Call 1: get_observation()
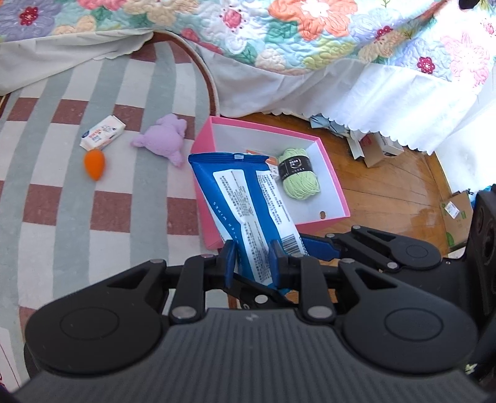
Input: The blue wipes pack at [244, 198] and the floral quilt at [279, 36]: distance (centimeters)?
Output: approximately 39.6 cm
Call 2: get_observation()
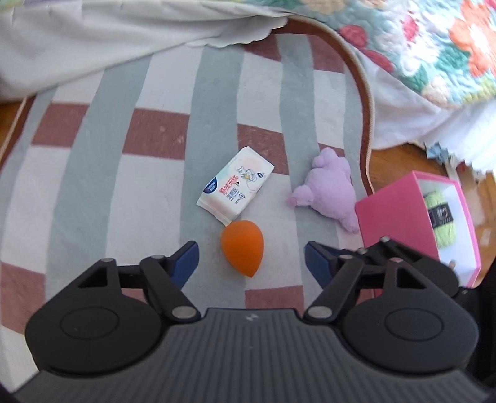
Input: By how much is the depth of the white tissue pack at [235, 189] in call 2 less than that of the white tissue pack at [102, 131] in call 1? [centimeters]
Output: 12.1 cm
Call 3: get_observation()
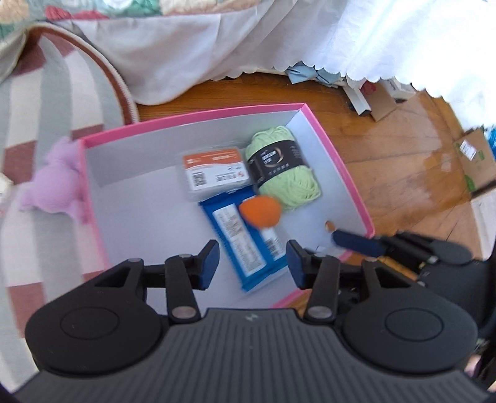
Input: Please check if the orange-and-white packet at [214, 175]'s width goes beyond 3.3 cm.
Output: yes
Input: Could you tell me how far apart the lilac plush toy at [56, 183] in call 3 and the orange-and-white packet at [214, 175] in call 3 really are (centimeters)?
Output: approximately 20.1 cm
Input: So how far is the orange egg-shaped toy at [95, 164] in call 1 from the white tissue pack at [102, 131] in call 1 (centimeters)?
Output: approximately 7.7 cm
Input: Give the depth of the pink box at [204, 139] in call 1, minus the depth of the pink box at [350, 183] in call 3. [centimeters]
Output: 10.0 cm
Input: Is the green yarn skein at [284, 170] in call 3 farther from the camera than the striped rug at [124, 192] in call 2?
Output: yes
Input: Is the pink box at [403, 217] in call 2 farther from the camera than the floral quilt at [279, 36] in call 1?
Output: no
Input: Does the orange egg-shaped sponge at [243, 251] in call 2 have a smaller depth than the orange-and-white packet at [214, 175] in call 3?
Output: yes
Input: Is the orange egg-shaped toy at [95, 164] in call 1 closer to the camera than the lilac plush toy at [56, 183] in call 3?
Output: no
